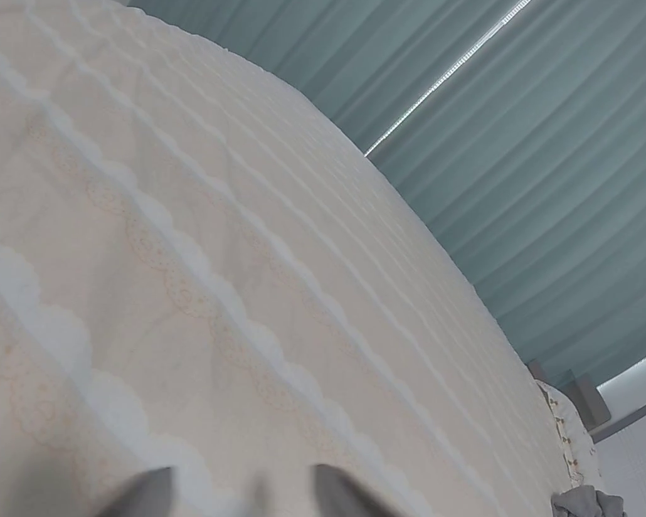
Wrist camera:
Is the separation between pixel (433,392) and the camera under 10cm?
No
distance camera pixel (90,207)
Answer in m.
0.118
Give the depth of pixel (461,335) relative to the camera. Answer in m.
0.507
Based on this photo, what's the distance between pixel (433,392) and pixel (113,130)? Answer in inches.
12.6
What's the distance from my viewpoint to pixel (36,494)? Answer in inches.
1.8
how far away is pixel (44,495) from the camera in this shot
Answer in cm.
4.8
